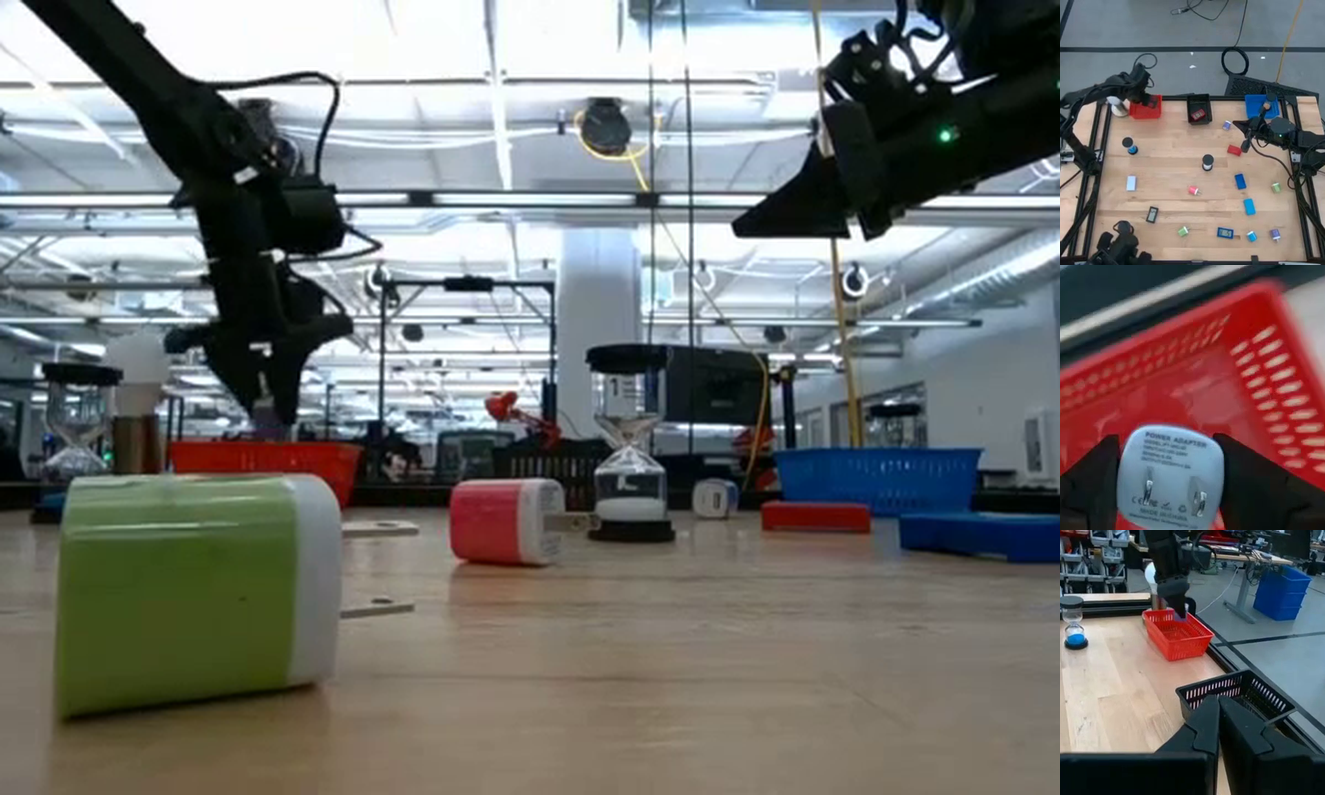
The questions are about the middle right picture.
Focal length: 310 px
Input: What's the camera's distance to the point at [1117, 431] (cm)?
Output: 18.0
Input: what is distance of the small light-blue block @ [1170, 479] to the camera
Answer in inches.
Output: 3.5
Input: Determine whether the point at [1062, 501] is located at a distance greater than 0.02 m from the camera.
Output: yes
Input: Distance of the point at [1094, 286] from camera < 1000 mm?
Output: yes
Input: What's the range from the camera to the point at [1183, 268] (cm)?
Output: 56.8
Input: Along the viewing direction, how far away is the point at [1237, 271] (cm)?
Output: 18.2
